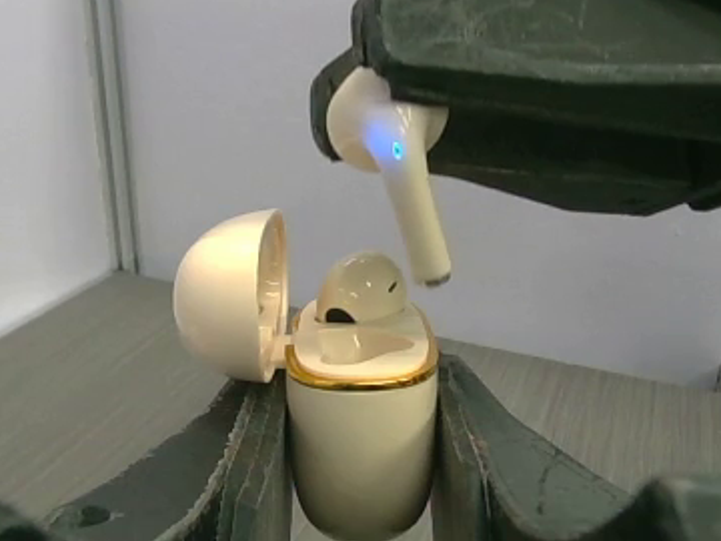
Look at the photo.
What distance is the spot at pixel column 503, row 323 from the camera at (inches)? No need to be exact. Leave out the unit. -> 34
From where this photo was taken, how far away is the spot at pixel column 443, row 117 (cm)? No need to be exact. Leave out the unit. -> 11
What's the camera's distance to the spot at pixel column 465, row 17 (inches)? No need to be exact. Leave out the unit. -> 4
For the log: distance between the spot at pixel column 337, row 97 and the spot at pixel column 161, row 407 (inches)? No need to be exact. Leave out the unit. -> 25
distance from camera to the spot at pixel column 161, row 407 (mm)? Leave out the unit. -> 704
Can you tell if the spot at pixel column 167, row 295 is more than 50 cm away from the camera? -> yep
